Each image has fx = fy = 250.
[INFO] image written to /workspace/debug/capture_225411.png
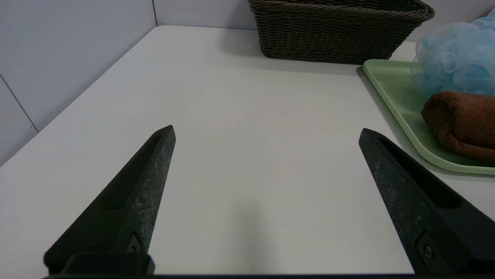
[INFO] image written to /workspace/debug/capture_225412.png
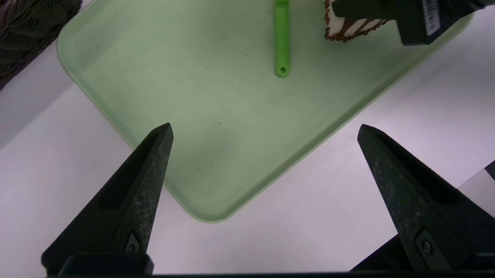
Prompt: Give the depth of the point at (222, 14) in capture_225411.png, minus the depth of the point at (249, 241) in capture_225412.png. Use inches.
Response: 11.0 inches

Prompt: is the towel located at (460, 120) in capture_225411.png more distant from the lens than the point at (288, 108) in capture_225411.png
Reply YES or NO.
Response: NO

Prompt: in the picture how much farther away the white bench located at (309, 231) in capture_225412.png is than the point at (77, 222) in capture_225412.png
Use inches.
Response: roughly 8.5 inches

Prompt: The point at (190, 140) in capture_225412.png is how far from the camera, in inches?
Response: roughly 10.9 inches

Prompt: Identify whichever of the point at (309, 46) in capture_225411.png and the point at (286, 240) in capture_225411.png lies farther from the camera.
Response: the point at (309, 46) in capture_225411.png

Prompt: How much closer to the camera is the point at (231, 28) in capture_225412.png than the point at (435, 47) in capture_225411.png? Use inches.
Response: 2.1 inches

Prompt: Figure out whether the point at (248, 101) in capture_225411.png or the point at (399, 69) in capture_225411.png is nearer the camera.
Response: the point at (248, 101) in capture_225411.png

